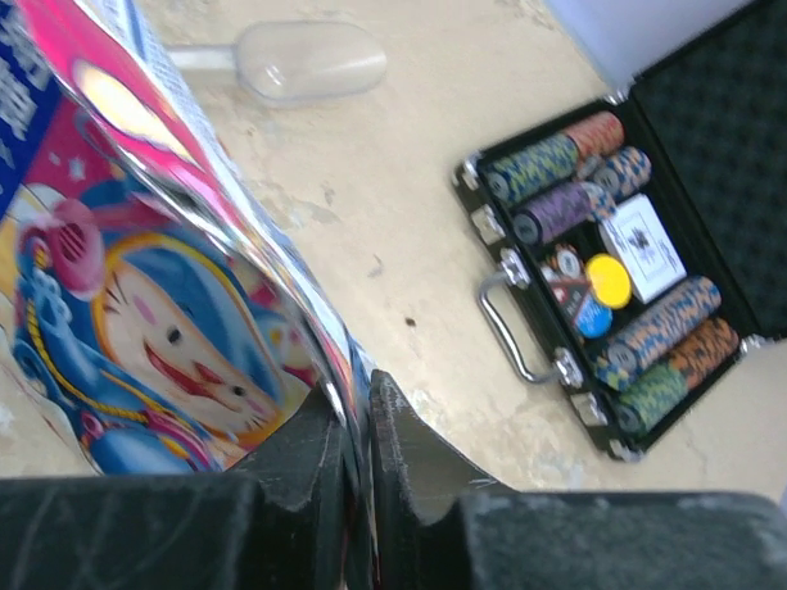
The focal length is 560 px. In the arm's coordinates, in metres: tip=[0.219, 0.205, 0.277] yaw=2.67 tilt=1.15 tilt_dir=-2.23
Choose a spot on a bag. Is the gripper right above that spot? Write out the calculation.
Bag: pixel (108, 257)
Spot straight below the gripper: (218, 459)
Offset right in the image ≈ -0.067 m
Offset up in the image ≈ 0.046 m
Image right, in the arm's axes = (cos(yaw), sin(yaw)) = (cos(2.67), sin(2.67)) = (-0.891, 0.454)
Image up, in the arm's axes = (-sin(yaw), cos(yaw)) = (-0.454, -0.891)
Move = offset right × image right + offset up × image up = -0.067 × (-0.891, 0.454) + 0.046 × (-0.454, -0.891) = (0.039, -0.071) m
Target = tip + move = (0.219, 0.205) + (0.039, -0.071) = (0.258, 0.134) m
Distance to move = √(0.039² + (-0.071)²) = 0.081 m
Lined up (within 0.02 m)? 0.081 ≥ 0.02, so no
